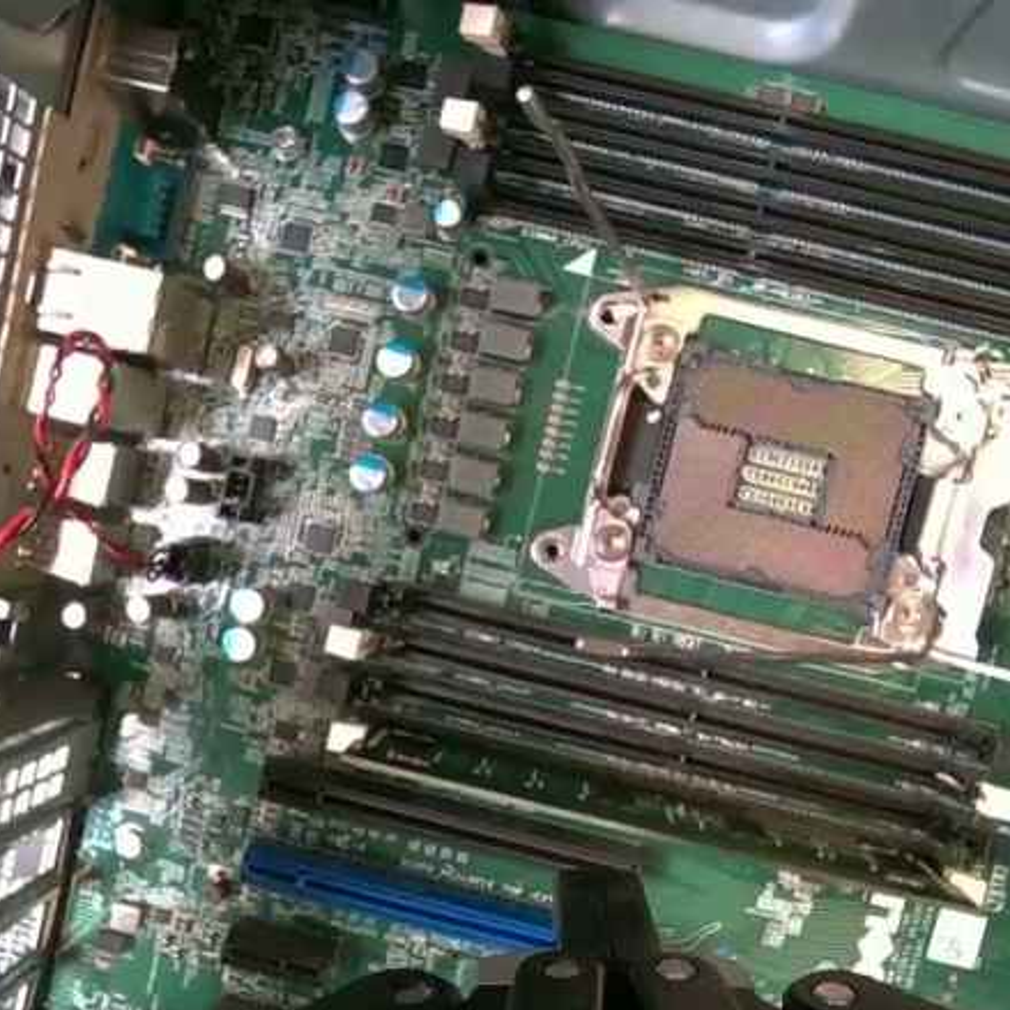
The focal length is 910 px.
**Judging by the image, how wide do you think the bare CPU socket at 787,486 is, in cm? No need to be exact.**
Probably around 6 cm.

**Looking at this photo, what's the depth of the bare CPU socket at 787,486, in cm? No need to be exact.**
Estimated at 21 cm.

